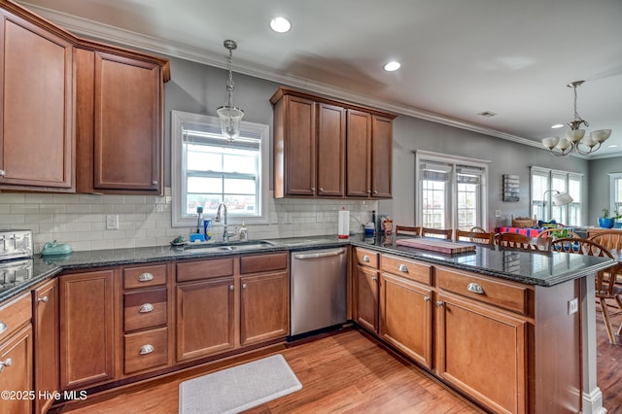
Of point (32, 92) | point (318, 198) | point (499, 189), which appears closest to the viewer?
point (32, 92)

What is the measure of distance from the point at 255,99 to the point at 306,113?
1.98 ft

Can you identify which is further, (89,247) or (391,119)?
(391,119)

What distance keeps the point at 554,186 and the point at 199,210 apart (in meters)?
7.98

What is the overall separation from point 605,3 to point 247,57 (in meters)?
2.85

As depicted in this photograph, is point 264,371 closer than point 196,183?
Yes

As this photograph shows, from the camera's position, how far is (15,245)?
1.85 meters

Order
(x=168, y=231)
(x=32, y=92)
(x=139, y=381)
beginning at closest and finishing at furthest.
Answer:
(x=32, y=92)
(x=139, y=381)
(x=168, y=231)

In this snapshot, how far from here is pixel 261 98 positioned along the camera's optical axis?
3.06 metres

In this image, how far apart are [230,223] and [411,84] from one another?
8.87 feet

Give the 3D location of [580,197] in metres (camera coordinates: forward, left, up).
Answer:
(7.30, -7.18, 0.25)

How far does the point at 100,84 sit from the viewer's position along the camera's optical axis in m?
2.07

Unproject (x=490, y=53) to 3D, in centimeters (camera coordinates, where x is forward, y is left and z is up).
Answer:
(266, -174, 148)

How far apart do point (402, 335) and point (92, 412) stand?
7.25 feet

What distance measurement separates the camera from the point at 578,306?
5.41 ft

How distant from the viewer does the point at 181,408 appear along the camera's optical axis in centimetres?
172

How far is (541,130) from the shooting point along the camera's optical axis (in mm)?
5227

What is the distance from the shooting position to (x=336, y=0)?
1.98m

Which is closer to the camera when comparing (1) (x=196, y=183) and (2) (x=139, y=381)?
(2) (x=139, y=381)

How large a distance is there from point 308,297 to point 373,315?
630 mm

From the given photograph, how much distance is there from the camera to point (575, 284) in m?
1.63

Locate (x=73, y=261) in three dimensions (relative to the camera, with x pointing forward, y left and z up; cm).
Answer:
(181, 157, -36)

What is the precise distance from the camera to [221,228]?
9.23 ft
